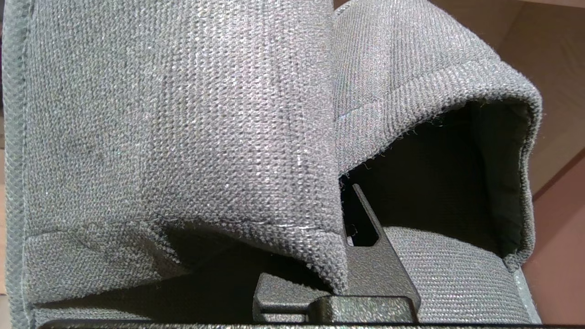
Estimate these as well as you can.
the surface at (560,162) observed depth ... 66.4 centimetres
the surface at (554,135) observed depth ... 68.8 centimetres
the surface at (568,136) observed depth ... 65.2 centimetres
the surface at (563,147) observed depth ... 65.9 centimetres
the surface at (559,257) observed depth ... 65.5 centimetres
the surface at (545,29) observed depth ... 76.2 centimetres
